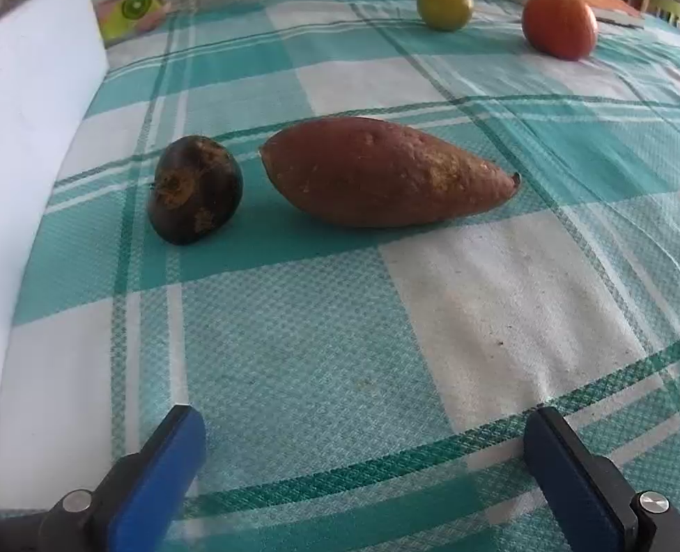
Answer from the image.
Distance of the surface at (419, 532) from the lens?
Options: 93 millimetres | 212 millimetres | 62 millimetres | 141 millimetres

93 millimetres

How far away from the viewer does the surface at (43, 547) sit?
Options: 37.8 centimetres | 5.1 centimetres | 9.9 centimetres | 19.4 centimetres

5.1 centimetres

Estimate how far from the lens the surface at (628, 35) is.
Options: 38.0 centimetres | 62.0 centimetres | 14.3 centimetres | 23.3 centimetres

38.0 centimetres

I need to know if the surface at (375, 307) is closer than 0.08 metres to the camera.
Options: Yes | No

No

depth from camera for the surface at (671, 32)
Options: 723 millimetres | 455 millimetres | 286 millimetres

455 millimetres

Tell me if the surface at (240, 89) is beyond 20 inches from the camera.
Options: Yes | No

No

